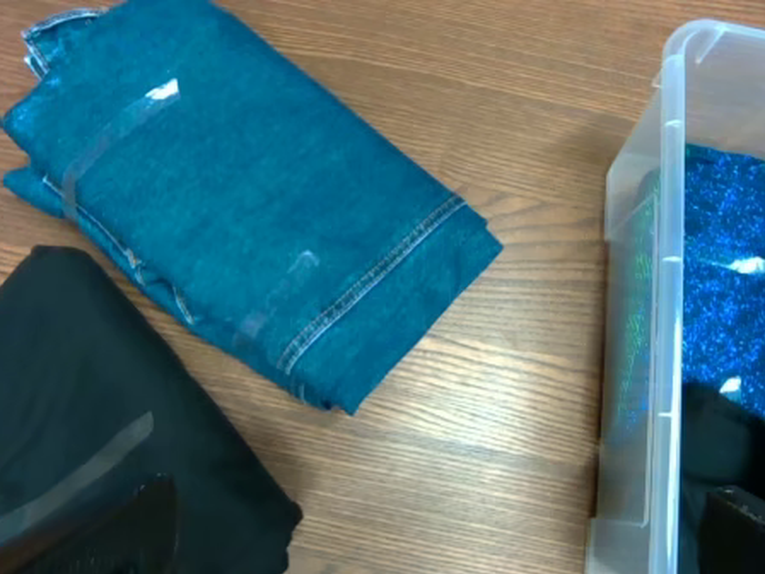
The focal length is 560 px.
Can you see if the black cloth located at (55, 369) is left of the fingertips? Yes
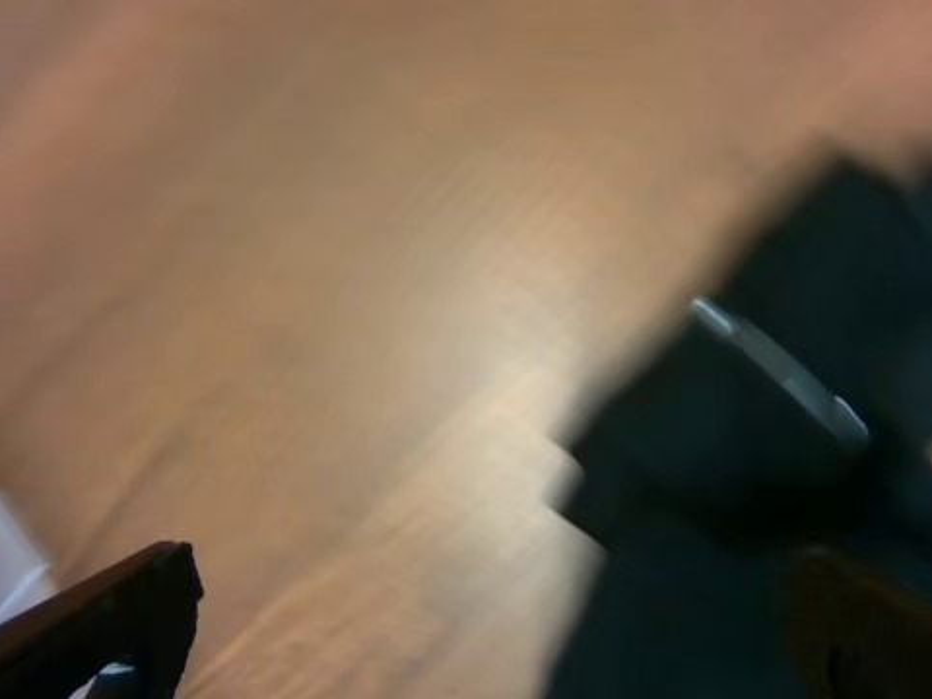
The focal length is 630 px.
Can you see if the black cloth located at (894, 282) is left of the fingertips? No
